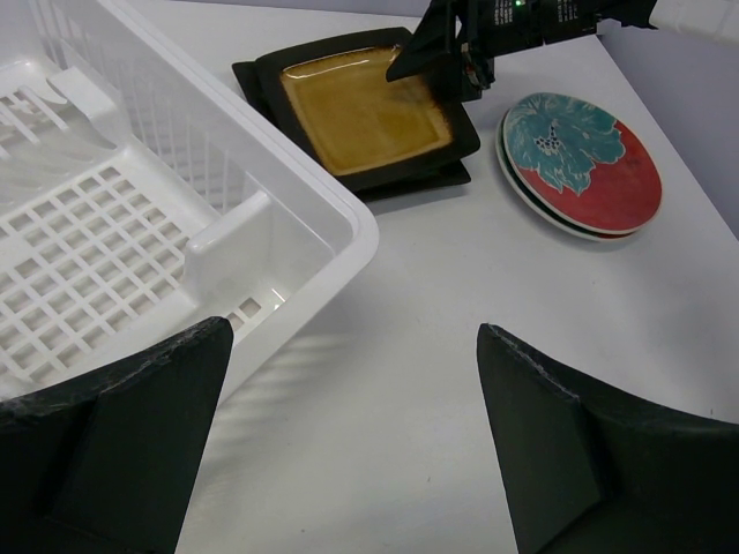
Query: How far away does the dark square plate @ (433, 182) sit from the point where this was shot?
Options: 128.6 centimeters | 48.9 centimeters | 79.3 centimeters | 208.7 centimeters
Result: 48.9 centimeters
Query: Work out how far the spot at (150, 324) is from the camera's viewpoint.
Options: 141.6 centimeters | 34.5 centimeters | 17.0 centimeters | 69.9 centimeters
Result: 34.5 centimeters
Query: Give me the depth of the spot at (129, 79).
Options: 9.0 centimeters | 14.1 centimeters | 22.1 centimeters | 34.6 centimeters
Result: 34.6 centimeters
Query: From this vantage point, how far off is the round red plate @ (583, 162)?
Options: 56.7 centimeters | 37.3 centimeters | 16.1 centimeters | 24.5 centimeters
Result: 56.7 centimeters
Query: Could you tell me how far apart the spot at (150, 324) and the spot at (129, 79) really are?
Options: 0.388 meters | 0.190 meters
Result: 0.190 meters
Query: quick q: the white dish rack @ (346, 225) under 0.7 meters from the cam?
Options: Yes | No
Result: Yes
